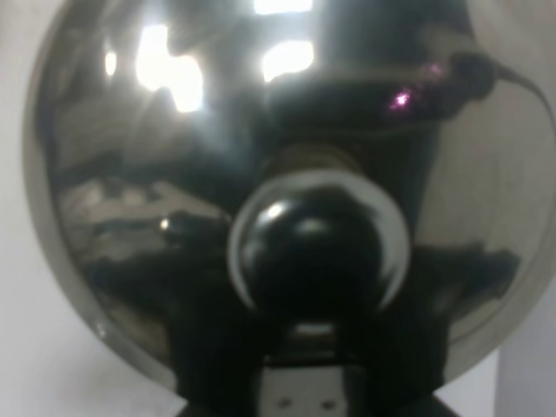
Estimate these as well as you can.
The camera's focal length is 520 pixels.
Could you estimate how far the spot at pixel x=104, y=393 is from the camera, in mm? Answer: around 182mm
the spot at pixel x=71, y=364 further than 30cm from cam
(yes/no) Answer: no
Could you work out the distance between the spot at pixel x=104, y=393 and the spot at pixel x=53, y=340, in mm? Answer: around 28mm
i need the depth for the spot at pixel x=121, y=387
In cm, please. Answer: around 18.5cm
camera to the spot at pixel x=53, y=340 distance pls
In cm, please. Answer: around 16.8cm
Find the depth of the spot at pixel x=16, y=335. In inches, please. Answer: around 6.4in
